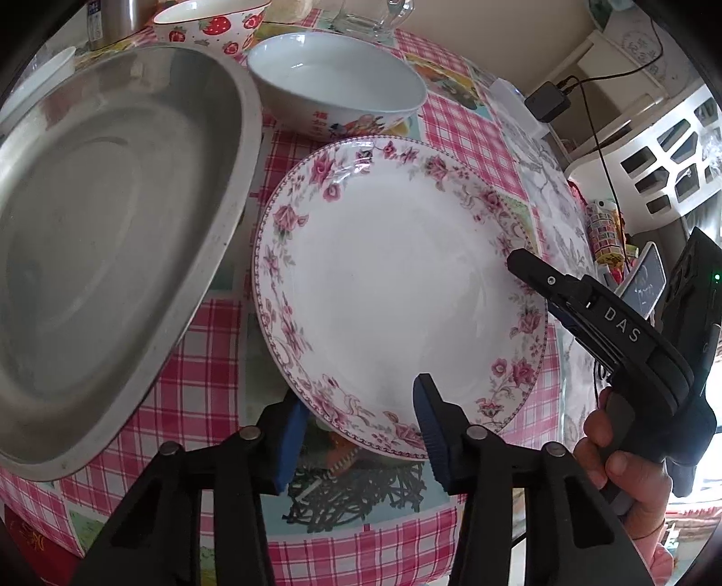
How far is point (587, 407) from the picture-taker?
0.213m

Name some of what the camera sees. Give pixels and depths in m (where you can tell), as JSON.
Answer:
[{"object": "floral plate", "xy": [397, 280], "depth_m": 0.155}, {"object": "white bowl", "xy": [336, 85], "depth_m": 0.151}, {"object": "steel tray", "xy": [108, 235]}]

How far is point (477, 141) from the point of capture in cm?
23.2

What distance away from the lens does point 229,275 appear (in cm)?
12.9

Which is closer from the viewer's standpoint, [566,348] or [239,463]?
[239,463]

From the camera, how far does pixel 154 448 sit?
95mm

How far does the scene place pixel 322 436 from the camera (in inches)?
4.97

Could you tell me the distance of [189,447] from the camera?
0.336ft

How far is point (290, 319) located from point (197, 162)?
0.088m

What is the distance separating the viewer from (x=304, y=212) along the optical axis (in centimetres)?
13.4

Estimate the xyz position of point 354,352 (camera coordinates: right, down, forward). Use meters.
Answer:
(-0.003, 0.021, 0.139)

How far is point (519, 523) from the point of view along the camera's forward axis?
5.95 inches

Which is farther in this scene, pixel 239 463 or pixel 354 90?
pixel 354 90

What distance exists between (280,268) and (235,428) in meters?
0.079

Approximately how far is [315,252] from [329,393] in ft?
0.231

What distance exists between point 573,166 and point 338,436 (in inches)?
19.59

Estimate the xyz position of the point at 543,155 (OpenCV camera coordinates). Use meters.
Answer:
(0.279, -0.235, 0.304)

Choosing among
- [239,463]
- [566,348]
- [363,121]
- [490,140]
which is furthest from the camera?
[490,140]
